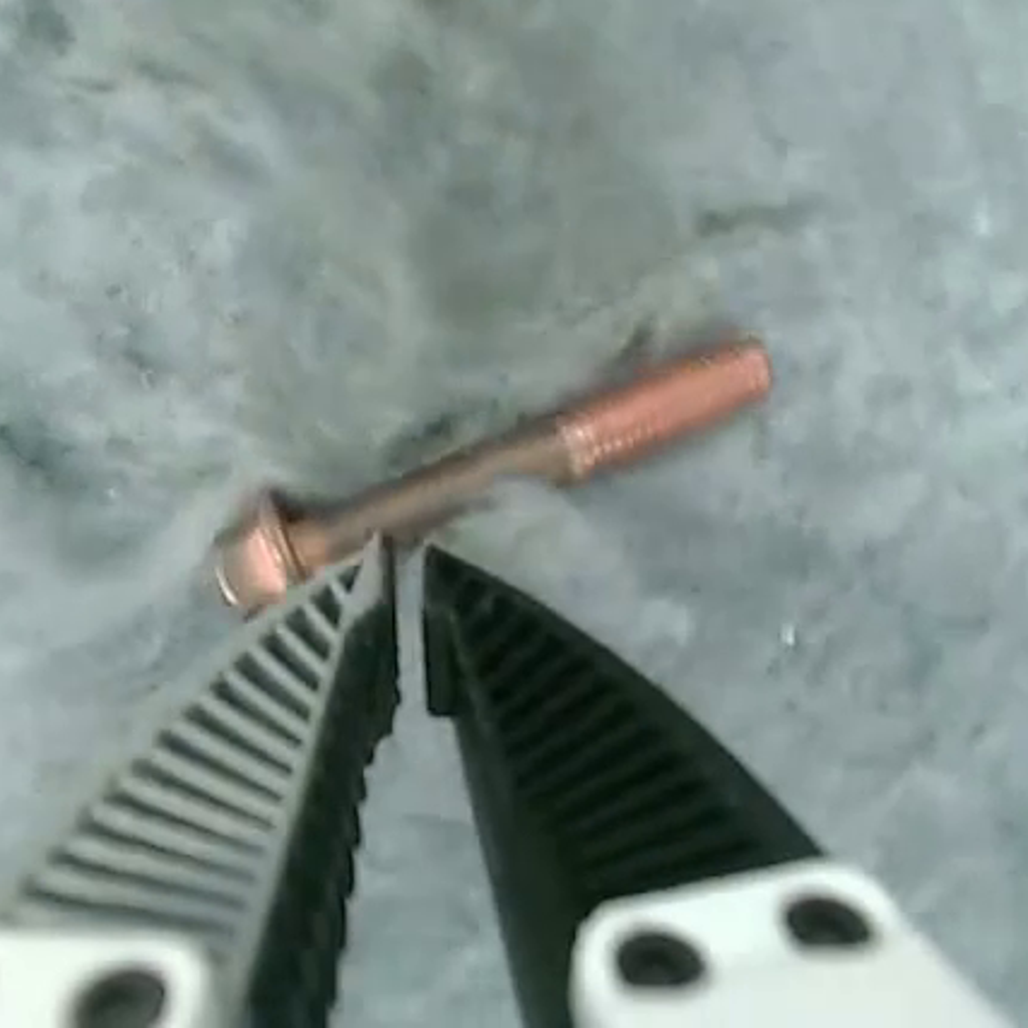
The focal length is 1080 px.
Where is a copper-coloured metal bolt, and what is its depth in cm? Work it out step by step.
Pixel: (492, 463)
Opposite edges: (214, 570), (765, 353)
Size in pixels = √((765 − 214)² + (570 − 353)²) = 592 px
True size ≈ 7.9 cm
Depth = focal length × true size / size in pixels = 1080 × 7.9 / 592 = 14.4 cm
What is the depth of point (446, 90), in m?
0.144
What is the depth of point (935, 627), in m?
0.151
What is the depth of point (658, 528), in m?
0.149
